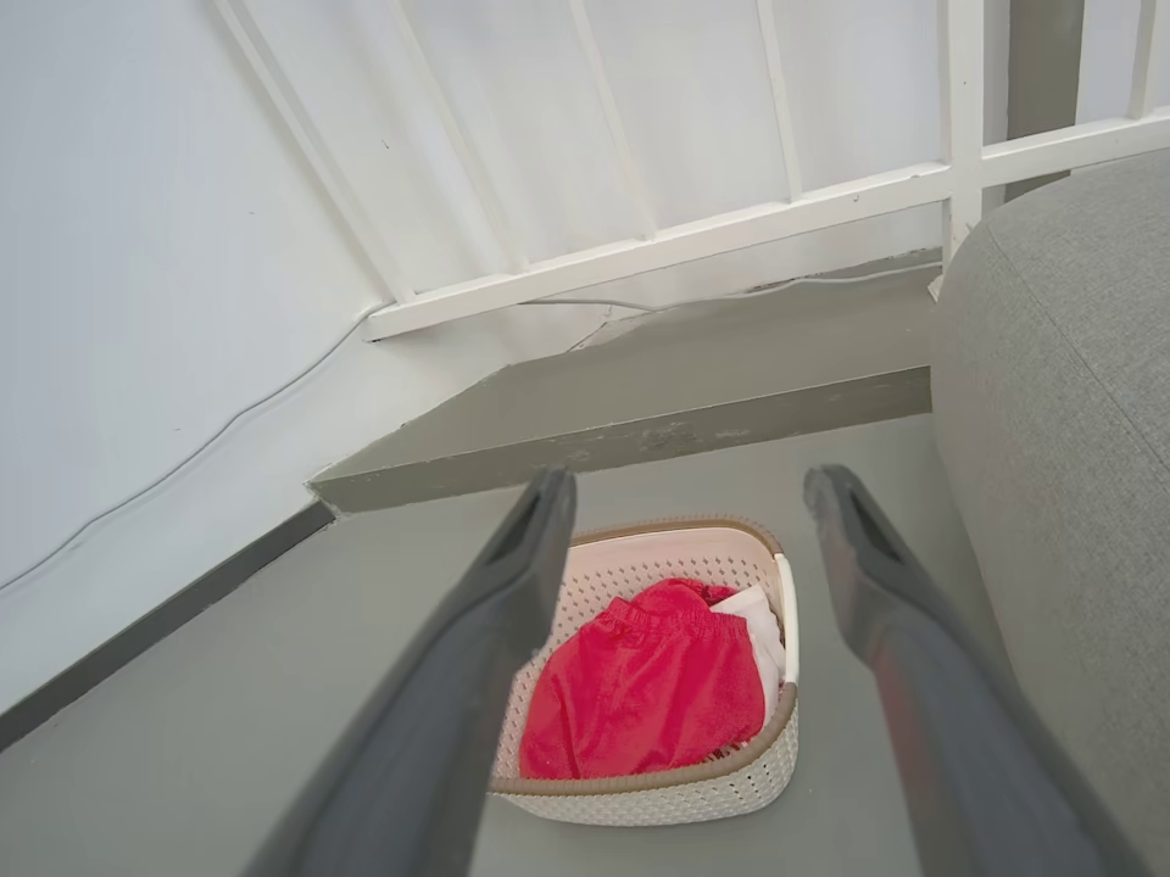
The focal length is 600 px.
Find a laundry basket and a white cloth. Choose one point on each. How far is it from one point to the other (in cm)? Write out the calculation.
Laundry basket: at (713, 549), depth ~ 54.9 cm
White cloth: at (746, 604), depth ~ 54.4 cm
Gap in the image plane ~ 5.7 cm
Depth gap = 54.9 - 54.4 = 0.5 cm
Straight-line distance = sqrt(gap in the image plane**2 + depth gap**2) = sqrt(5.7**2 + 0.5**2) = 5.7 cm
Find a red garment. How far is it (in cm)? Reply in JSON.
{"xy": [648, 698], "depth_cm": 47.6}
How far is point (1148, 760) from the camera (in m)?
0.219
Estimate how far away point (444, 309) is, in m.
0.873
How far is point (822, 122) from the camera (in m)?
0.902
